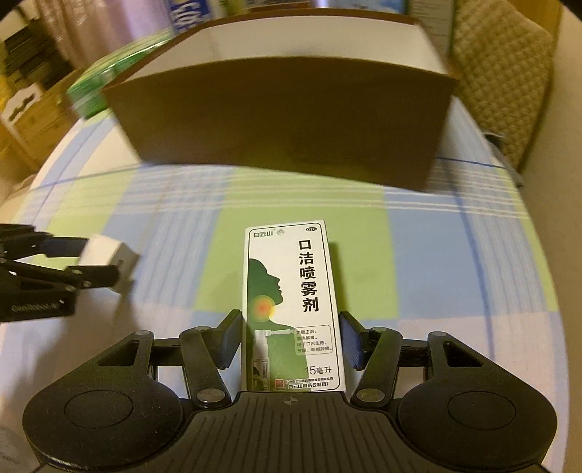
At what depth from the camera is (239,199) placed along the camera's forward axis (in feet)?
0.81

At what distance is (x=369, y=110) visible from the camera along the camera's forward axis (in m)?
0.17

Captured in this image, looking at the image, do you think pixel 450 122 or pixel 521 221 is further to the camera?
pixel 450 122

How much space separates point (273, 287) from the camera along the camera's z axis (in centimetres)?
13.9

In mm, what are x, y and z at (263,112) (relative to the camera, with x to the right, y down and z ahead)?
(-22, -114, 202)

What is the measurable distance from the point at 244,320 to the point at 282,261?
0.04 meters

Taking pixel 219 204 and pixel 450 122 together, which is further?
pixel 450 122

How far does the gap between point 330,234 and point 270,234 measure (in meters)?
0.07

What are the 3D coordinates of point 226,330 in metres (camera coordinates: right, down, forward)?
(-0.027, 0.034, 0.111)

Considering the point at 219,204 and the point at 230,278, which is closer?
the point at 230,278

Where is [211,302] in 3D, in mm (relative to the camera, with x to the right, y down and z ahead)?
(-59, 38, 197)

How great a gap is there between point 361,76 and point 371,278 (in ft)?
0.47

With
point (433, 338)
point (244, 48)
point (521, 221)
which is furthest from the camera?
point (244, 48)

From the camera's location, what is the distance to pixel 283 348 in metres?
0.12

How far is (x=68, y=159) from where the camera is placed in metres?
0.37

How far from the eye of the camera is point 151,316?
0.20 metres

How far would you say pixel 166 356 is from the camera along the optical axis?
85mm

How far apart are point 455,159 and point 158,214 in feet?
1.06

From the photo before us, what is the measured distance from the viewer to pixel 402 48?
0.942 ft

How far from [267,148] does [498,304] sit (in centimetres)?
24.0

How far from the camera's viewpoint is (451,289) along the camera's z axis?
17.7 centimetres

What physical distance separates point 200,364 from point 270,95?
0.19 metres

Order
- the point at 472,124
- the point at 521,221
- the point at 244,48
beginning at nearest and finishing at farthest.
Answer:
the point at 521,221 → the point at 472,124 → the point at 244,48
